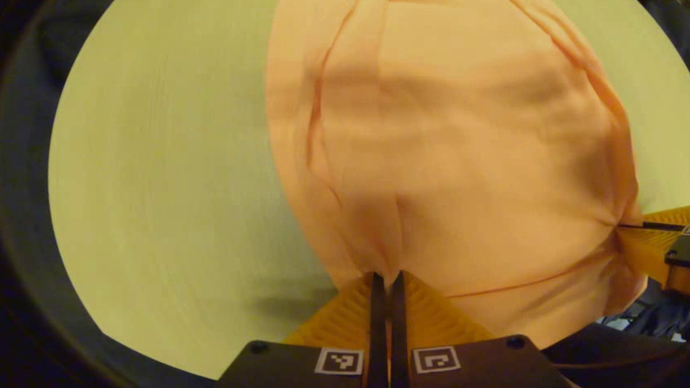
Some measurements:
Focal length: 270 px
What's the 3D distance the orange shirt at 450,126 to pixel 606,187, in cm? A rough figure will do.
Roughly 14 centimetres.

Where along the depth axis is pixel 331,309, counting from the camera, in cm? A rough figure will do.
Roughly 11 centimetres.

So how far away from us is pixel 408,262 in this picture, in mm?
Roughly 136 millimetres.

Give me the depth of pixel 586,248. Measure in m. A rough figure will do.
Roughly 0.12 metres.

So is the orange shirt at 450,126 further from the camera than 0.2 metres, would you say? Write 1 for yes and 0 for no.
0

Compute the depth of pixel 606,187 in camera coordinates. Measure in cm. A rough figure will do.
Roughly 12 centimetres.

